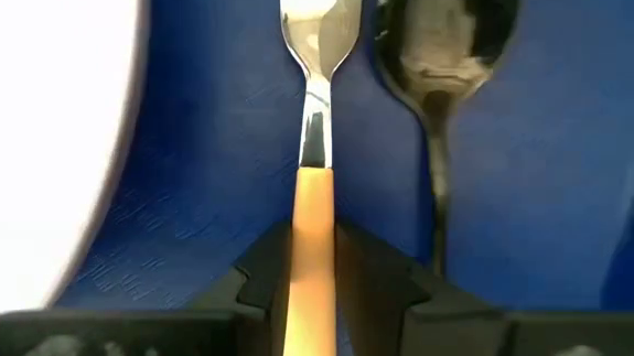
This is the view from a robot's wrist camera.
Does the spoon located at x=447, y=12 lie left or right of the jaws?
The answer is right.
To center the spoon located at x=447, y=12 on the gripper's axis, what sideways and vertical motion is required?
Move the gripper 36 mm to the right and 63 mm up.
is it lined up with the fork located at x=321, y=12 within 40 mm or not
no
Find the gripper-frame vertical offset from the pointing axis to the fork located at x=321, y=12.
For the arm to point straight at the fork located at x=321, y=12, its up/down shift in the gripper's own frame is 63 mm up.
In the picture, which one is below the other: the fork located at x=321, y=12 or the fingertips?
The fingertips appear below the fork located at x=321, y=12 in the picture.
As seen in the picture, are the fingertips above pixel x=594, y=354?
Yes.
